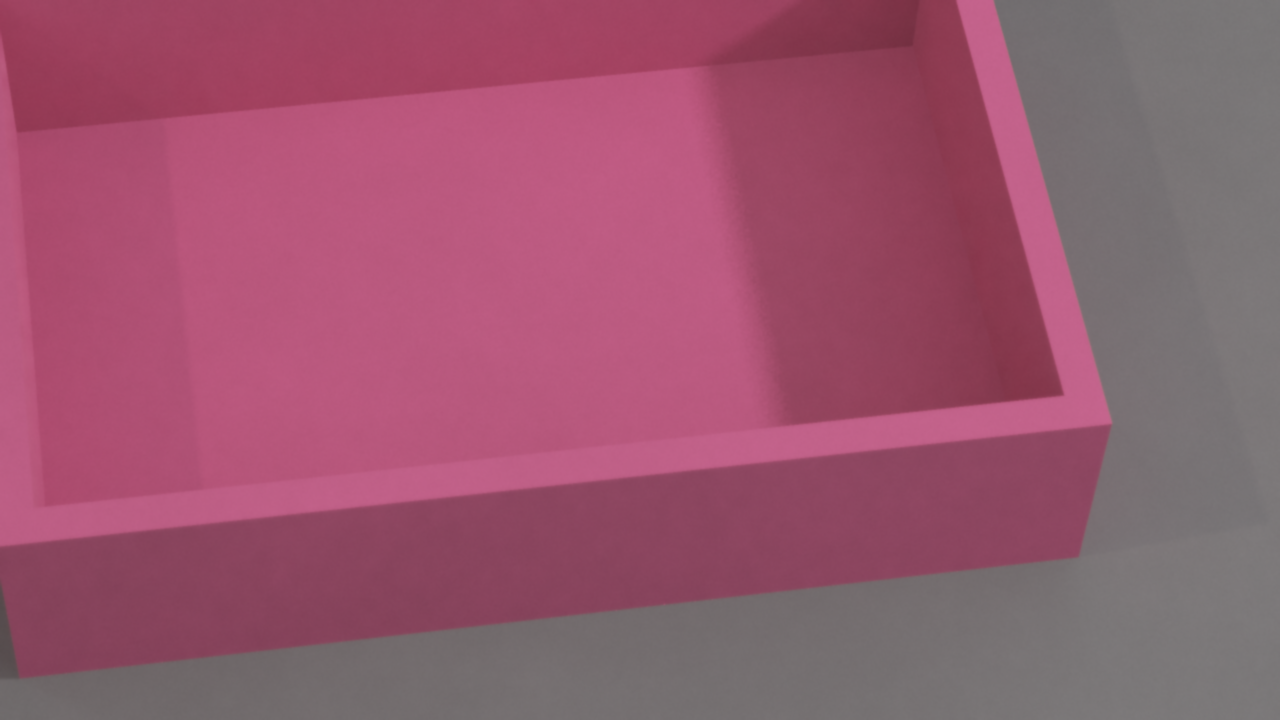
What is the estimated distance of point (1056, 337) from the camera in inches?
20.53

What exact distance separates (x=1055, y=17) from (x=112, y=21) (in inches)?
6.09

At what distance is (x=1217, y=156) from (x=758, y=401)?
3.58 inches

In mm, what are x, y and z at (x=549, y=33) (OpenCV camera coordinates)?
(-14, -51, 577)

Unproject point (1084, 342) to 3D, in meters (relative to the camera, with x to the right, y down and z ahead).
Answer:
(0.063, -0.002, 0.521)

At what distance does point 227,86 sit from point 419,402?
0.064 metres

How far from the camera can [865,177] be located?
0.578m

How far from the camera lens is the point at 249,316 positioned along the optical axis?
1.828 ft

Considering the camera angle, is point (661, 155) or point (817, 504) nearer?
point (817, 504)

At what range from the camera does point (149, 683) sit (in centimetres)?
52.3

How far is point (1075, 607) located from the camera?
0.536 metres

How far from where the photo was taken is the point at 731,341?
0.558 m

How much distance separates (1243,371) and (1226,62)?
0.062 meters

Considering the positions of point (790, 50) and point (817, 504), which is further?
point (790, 50)

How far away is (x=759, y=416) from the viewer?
0.550 m

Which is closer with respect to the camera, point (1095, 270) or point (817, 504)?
point (817, 504)

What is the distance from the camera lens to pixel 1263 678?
53.0cm

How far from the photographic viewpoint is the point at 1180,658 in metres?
0.532

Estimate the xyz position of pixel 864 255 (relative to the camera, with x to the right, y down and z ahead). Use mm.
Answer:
(35, -16, 569)

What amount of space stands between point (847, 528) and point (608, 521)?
0.036m

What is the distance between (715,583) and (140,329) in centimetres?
9.7
